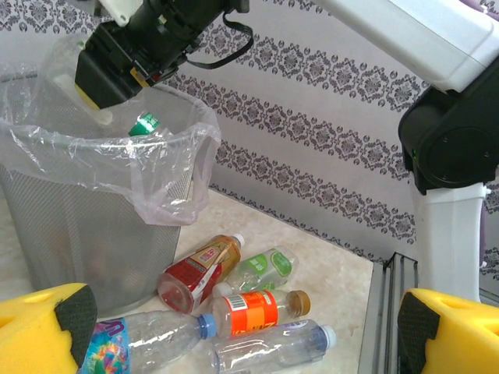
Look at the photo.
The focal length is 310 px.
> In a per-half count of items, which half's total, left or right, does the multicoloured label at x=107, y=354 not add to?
right
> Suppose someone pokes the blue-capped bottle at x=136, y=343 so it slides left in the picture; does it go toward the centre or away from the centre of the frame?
away from the centre
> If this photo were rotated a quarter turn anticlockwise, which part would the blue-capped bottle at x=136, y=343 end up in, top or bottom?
bottom
